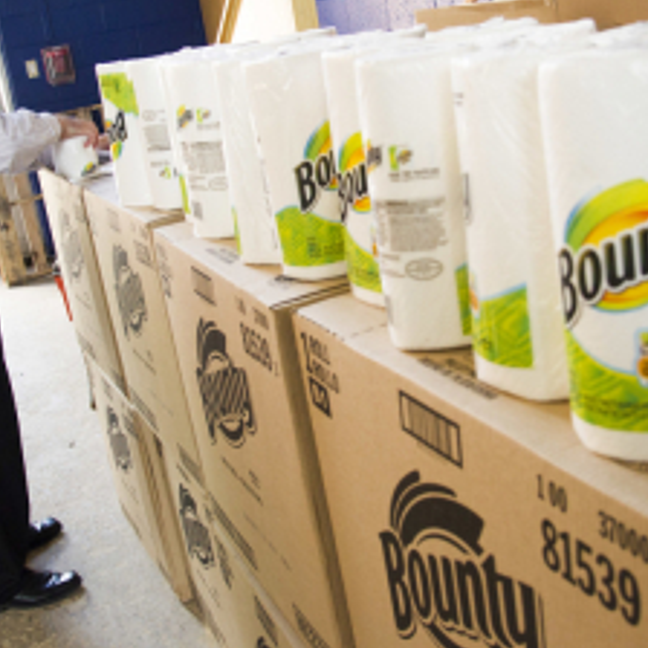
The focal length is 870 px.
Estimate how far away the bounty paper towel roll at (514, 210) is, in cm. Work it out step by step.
Edge pixels: (555, 25), (529, 399)
True size ≈ 29.2 cm
Apparent size = √((555 - 529)² + (399 - 25)²) = 375 px
Distance = focal length × true size / apparent size = 870 × 29.2 / 375 = 67.7 cm
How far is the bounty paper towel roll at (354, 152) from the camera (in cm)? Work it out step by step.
Edge pixels: (397, 30), (356, 297)
True size ≈ 28.3 cm
Apparent size = √((397 - 356)² + (297 - 30)²) = 270 px
Distance = focal length × true size / apparent size = 870 × 28.3 / 270 = 91.2 cm
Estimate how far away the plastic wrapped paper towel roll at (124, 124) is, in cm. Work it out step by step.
Edge pixels: (112, 62), (136, 207)
True size ≈ 26.3 cm
Apparent size = √((136 - 112)² + (207 - 62)²) = 147 px
Distance = focal length × true size / apparent size = 870 × 26.3 / 147 = 155.7 cm
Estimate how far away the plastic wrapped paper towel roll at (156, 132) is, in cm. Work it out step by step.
Edge pixels: (146, 58), (164, 210)
True size ≈ 25.8 cm
Apparent size = √((164 - 146)² + (210 - 58)²) = 153 px
Distance = focal length × true size / apparent size = 870 × 25.8 / 153 = 146.7 cm
